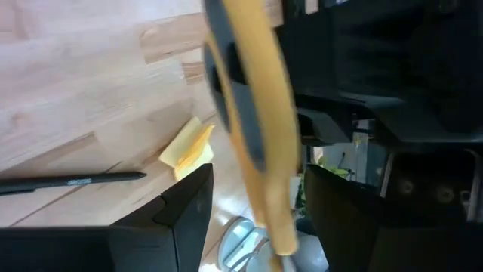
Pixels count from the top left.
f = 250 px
Query: Someone behind the camera is looking at the black pen at (26, 184). Which way should they turn their head to see the yellow-handled scissors at (237, 94), right or left? Return JSON.
Result: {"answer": "right"}
Query: Suppose the picture is reflected across a vertical line. Would the yellow-handled scissors at (237, 94) then sit to the left or right of the black pen at (26, 184)? Return JSON.
Result: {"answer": "left"}
Query: Would the yellow-handled scissors at (237, 94) need a longer hook than the black pen at (26, 184) to pull it in to the camera? Return JSON.
Result: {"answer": "no"}
